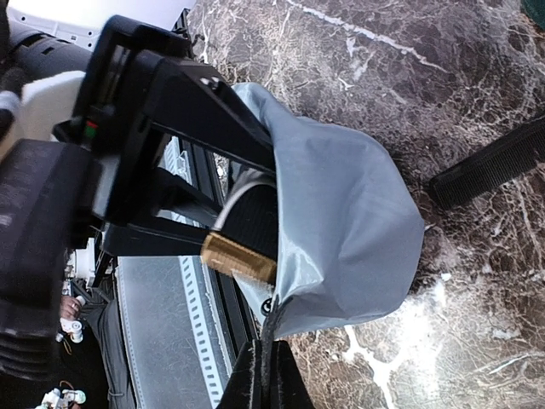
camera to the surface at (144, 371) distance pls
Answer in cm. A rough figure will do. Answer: Roughly 49 cm.
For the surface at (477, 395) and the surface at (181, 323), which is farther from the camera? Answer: The surface at (181, 323), I'd say.
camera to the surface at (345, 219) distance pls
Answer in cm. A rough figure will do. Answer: 11 cm from the camera.
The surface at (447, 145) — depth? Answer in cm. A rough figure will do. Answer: Roughly 15 cm from the viewpoint.
